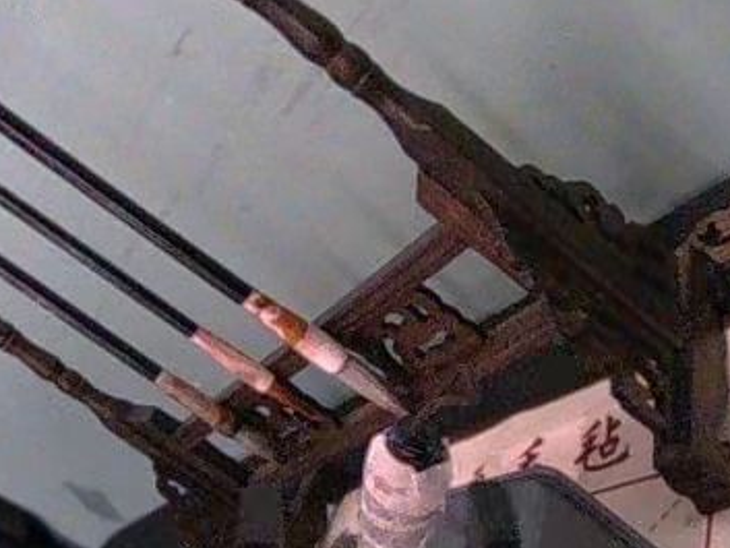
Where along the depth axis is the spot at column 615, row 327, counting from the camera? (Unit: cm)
Roughly 25.3 centimeters
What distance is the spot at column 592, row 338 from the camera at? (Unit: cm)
Roughly 24.4 centimeters
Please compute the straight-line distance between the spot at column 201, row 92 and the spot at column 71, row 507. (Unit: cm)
Roughly 65.2 centimeters
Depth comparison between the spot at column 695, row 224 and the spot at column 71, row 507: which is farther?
The spot at column 71, row 507
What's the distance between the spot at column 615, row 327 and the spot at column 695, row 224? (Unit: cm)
Roughly 11.8 centimeters
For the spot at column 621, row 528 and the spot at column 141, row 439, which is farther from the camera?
The spot at column 141, row 439
